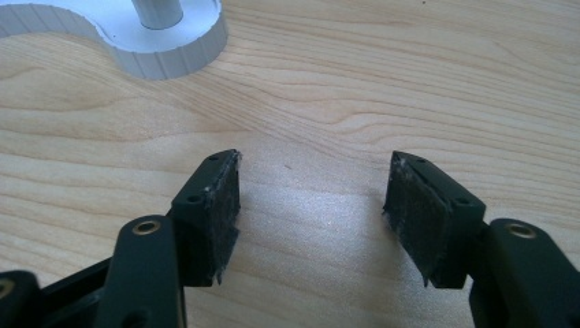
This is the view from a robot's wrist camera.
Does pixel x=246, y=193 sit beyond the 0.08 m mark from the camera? yes
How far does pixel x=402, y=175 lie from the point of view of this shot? Roughly 8.5 cm from the viewpoint.
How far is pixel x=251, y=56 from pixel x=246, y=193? It's about 7.4 cm.
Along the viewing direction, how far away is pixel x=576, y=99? Estimated at 13.5 cm.
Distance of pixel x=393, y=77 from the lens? Pixel x=393, y=77 sits about 14.1 cm away.
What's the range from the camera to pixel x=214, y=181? It's 7.4 cm away.
